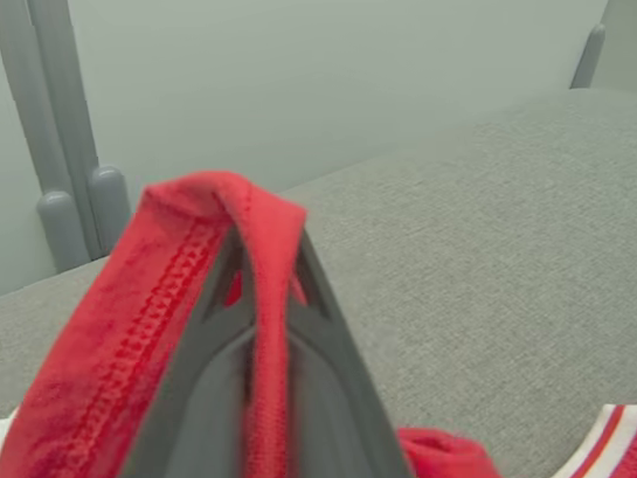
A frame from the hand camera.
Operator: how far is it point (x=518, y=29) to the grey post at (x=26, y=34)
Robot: ~77.1 cm
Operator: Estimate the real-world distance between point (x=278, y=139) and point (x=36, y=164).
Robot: ~32.6 cm
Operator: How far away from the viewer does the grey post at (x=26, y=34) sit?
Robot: ~50.0 cm
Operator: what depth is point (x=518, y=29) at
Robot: ~95.6 cm
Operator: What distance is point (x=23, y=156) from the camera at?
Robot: ~56.0 cm
